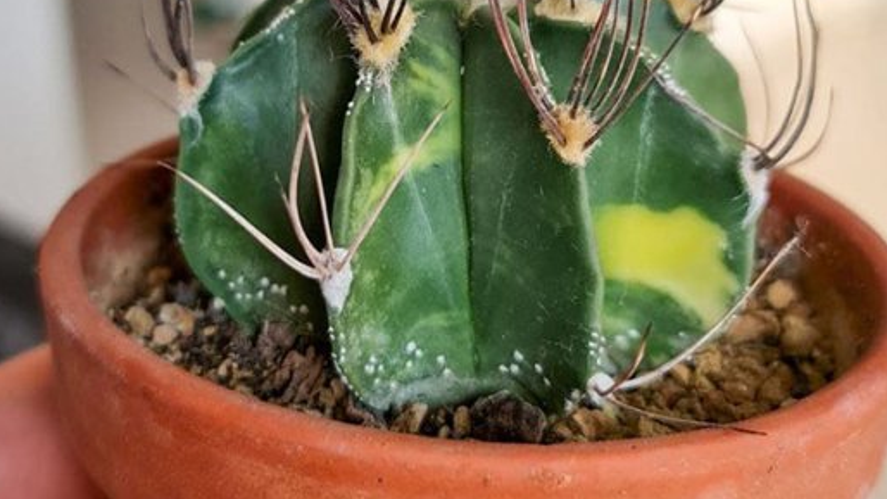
| real length of the green cactus body | 68 millimetres. |
| real distance the green cactus body @ x=466, y=199 to the clay pot rim @ x=447, y=451 | 36 millimetres. |
| sensor-to-clay pot rim distance | 219 millimetres. |
